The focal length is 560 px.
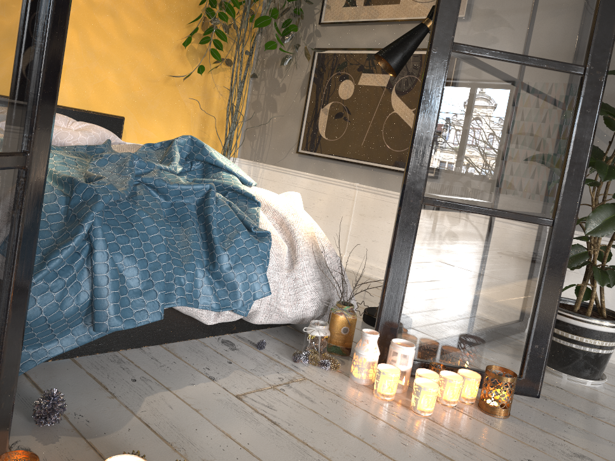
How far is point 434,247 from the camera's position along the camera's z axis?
80.8 inches

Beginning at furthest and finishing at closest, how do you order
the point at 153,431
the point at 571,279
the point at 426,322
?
the point at 571,279 → the point at 426,322 → the point at 153,431

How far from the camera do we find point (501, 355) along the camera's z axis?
211 cm

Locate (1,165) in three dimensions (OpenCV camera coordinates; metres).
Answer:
(-0.50, -0.11, 0.92)

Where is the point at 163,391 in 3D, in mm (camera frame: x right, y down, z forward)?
(-421, 468, 1682)

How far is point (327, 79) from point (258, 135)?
84 centimetres

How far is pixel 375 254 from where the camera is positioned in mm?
3813

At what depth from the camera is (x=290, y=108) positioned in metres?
4.40

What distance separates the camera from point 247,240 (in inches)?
80.9

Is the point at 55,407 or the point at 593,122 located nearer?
the point at 55,407

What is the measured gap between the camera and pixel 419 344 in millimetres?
2105

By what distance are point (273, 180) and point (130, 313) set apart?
9.50 feet

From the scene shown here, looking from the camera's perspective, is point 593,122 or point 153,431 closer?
point 153,431

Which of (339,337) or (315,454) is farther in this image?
(339,337)

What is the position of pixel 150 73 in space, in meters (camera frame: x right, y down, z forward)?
(-1.15, -1.15, 4.05)

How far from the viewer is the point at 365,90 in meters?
3.86

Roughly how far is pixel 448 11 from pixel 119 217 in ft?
4.32

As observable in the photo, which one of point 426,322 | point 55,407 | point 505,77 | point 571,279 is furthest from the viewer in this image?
point 571,279

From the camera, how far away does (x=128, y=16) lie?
383 cm

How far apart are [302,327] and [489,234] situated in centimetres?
91

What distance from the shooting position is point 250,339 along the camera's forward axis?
2.23 m

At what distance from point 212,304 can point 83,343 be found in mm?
424

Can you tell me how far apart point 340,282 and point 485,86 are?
105 cm
